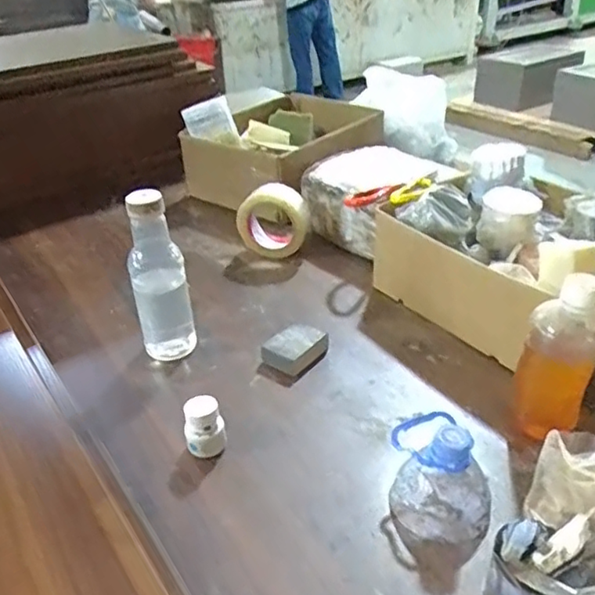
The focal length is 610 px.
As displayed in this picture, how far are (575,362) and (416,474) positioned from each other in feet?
0.562

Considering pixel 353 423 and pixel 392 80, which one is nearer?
pixel 353 423

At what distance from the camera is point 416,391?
67.4cm

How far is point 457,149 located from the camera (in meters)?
1.157

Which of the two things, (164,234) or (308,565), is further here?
(164,234)

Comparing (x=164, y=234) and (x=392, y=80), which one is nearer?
(x=164, y=234)

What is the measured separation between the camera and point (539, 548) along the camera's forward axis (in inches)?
17.69

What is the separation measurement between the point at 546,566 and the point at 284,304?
0.482 meters

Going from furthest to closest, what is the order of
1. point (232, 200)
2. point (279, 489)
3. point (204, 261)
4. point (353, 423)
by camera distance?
1. point (232, 200)
2. point (204, 261)
3. point (353, 423)
4. point (279, 489)

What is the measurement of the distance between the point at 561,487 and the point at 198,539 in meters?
0.317

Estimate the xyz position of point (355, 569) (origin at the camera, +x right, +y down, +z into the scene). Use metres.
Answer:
(0.049, 0.229, 0.517)

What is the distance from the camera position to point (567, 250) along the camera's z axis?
2.024 ft

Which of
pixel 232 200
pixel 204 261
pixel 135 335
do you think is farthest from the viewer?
pixel 232 200

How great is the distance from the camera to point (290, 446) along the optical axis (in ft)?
2.103

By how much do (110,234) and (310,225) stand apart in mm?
332

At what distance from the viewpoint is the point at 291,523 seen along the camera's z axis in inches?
22.13

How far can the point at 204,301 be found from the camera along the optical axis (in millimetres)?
854

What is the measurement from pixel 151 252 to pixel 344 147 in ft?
1.538

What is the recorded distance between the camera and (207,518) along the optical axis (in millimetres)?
573

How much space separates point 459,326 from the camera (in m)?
0.766

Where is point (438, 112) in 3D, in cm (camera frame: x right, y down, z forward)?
(27.8, -36.4, 120.8)

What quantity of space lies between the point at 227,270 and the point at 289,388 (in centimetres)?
28.4

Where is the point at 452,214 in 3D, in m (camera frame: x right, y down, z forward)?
(0.189, -0.102, 0.751)
